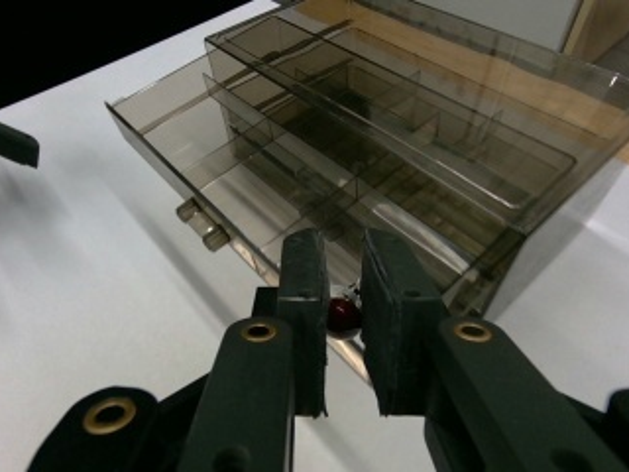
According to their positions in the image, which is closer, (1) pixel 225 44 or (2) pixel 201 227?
(2) pixel 201 227

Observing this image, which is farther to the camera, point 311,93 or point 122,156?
point 122,156

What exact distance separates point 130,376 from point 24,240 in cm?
15.7

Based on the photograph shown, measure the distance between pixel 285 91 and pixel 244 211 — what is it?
11.5 centimetres

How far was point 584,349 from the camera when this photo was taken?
9.59 inches

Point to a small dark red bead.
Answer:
(341, 317)

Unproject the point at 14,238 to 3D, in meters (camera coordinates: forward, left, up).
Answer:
(0.321, 0.231, -0.002)

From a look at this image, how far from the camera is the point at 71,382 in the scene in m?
0.25

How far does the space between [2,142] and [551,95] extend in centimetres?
37.6

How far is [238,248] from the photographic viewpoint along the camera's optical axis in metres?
0.20

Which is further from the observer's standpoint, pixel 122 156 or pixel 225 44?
pixel 122 156

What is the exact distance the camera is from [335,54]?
0.951 feet

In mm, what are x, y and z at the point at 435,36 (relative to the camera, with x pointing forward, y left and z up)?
(292, -82, 136)

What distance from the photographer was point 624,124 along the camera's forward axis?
7.96 inches

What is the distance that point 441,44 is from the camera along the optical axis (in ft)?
0.95

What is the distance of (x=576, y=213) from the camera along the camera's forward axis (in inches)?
8.80

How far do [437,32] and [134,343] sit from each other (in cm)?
28.3

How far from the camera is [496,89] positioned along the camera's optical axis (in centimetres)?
27.5
